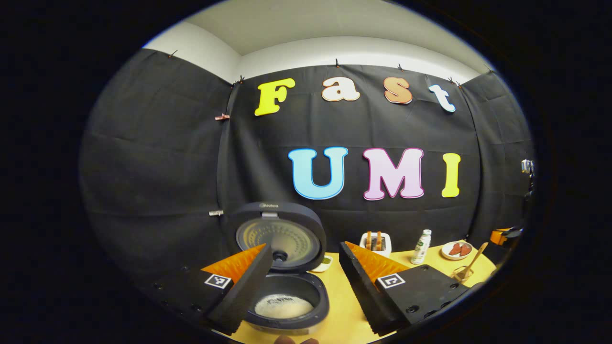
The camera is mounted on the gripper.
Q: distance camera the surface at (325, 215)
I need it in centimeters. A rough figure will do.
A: Roughly 82 cm
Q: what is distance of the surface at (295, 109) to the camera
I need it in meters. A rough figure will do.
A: Roughly 0.89 m
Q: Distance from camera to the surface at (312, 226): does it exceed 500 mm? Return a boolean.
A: False
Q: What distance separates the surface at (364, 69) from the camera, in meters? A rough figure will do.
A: Roughly 0.78 m
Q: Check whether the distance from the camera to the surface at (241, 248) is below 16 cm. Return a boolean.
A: False
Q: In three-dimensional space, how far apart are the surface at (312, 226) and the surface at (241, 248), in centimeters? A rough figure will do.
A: Roughly 21 cm
